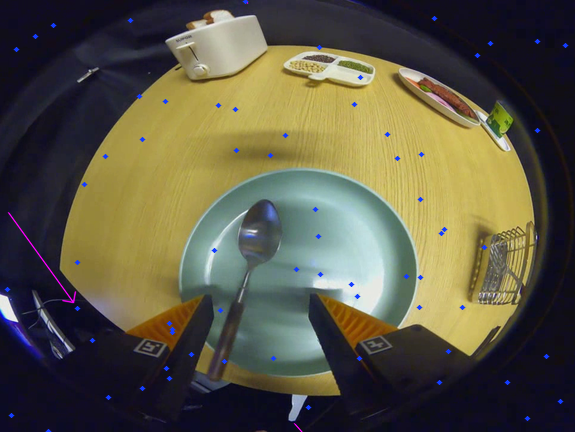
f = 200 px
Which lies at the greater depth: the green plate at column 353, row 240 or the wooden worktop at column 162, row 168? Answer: The wooden worktop.
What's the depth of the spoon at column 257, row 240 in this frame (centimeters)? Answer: ~16.8 cm.
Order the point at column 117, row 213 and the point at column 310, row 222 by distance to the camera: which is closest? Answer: The point at column 310, row 222.
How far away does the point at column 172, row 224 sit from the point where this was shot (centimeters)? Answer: ~19.7 cm.
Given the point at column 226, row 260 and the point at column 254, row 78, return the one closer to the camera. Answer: The point at column 226, row 260.
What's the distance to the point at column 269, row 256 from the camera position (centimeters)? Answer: ~16.9 cm.
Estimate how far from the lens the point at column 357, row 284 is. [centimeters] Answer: ~16.1 cm.
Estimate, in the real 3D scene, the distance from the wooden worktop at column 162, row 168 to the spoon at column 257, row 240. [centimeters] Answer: ~18.6 cm.
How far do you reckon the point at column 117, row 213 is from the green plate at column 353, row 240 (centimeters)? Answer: ~31.2 cm.
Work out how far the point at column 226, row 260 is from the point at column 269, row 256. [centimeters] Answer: ~4.1 cm.
